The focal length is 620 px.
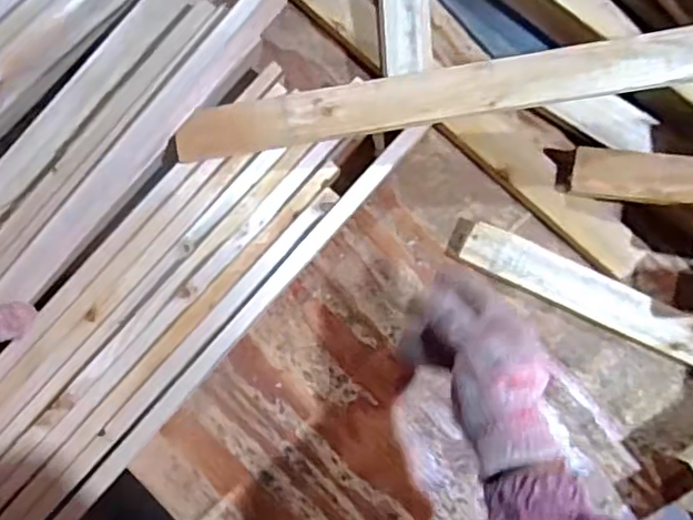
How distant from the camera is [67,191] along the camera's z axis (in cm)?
48.0

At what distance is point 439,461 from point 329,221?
244mm

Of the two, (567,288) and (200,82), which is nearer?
(200,82)

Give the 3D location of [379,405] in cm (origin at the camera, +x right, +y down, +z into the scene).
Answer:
(2.9, 13.5, 57.3)

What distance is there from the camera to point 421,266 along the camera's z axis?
59.7cm

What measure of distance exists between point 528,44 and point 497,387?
0.347m

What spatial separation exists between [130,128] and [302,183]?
0.496ft

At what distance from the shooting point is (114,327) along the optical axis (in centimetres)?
50.9

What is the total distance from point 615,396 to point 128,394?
0.445 m

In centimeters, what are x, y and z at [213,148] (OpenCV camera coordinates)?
(-11.6, -9.5, 53.3)

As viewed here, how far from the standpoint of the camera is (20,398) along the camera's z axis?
1.582 feet

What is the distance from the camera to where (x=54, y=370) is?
492 mm

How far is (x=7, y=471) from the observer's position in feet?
1.542

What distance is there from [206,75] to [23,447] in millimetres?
346

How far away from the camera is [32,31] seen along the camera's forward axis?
497 millimetres

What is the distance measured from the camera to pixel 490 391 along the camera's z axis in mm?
432

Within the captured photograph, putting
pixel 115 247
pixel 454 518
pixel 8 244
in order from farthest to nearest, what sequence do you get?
pixel 454 518
pixel 115 247
pixel 8 244

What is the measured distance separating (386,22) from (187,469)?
430mm

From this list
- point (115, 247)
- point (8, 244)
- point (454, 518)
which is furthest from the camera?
point (454, 518)

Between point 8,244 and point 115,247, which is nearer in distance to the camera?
point 8,244

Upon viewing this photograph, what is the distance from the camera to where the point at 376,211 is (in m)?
0.595

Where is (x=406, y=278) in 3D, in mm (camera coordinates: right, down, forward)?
(52, 20, 593)

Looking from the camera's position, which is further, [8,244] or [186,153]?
[186,153]
